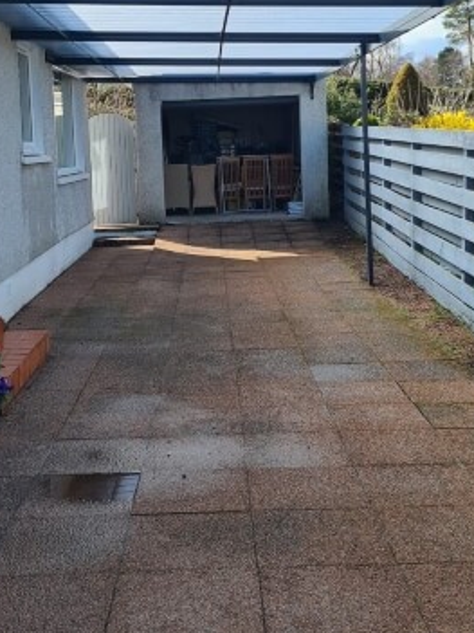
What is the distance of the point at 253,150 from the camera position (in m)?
17.1

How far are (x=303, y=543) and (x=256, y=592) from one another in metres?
0.41

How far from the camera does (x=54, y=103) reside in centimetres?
1042

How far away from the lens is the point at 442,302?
24.9 feet

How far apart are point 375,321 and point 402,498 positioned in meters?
3.57

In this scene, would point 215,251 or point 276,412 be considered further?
point 215,251

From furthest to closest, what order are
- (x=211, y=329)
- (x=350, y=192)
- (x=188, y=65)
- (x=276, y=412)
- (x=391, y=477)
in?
(x=350, y=192)
(x=188, y=65)
(x=211, y=329)
(x=276, y=412)
(x=391, y=477)

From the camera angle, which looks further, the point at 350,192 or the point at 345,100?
the point at 345,100

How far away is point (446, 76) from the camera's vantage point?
39.7 meters

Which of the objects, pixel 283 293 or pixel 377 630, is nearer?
pixel 377 630

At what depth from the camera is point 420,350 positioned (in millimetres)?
6169

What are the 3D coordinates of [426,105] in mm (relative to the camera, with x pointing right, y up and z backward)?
(4404, 4921, -17931)

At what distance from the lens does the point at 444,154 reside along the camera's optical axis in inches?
281

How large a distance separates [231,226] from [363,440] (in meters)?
10.4

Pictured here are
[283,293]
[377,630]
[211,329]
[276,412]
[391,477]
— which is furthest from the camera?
[283,293]

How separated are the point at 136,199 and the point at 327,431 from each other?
36.2 feet

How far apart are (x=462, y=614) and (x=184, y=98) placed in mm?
12387

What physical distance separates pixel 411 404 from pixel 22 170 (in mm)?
5014

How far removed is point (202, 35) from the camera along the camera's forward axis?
7838 mm

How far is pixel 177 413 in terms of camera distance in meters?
4.87

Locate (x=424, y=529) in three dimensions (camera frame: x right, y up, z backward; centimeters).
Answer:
(77, -86, -342)

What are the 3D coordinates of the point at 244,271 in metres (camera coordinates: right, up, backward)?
(0.09, 0.59, -10.00)

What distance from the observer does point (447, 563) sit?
315 centimetres
